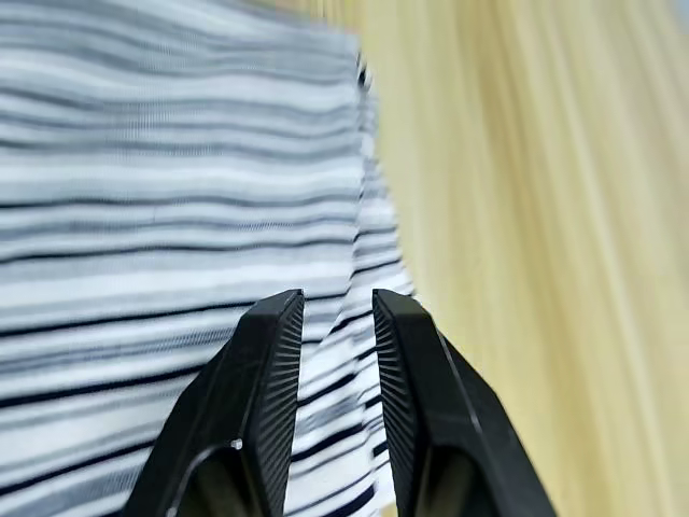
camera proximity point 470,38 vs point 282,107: Point 282,107.
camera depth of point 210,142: 6 inches.
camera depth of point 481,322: 8 inches.
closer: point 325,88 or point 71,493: Point 71,493.
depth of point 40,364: 4 inches.
